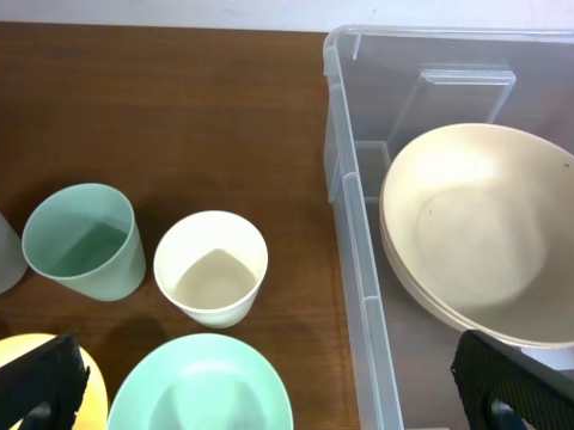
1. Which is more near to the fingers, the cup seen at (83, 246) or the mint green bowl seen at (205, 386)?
mint green bowl
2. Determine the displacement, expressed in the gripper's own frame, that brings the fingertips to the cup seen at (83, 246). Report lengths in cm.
16.5 to the left, 10.0 down, 21.9 forward
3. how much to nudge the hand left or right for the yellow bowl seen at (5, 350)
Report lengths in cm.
18.8 to the left
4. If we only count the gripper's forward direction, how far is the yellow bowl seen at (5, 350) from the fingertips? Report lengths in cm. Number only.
13.0
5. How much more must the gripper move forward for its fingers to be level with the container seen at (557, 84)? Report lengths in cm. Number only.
31.1
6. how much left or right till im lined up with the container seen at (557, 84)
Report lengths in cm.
26.8 to the right
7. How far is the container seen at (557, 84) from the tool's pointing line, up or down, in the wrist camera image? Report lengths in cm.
2.4 up
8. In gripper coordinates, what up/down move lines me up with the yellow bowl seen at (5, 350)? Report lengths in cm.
13.2 down
